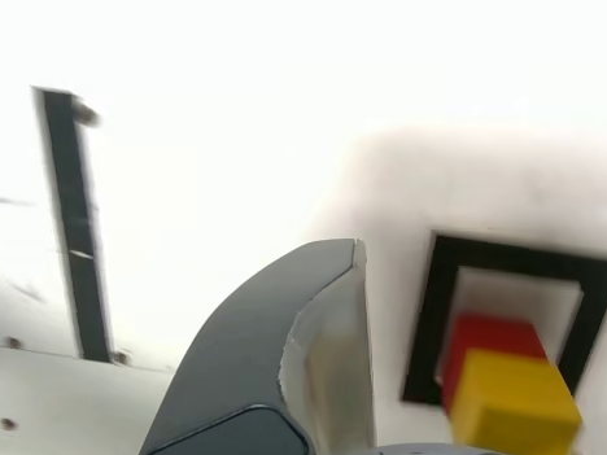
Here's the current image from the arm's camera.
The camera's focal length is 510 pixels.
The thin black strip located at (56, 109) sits 0.23 metres from the camera.
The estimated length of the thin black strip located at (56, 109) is 0.15 metres.
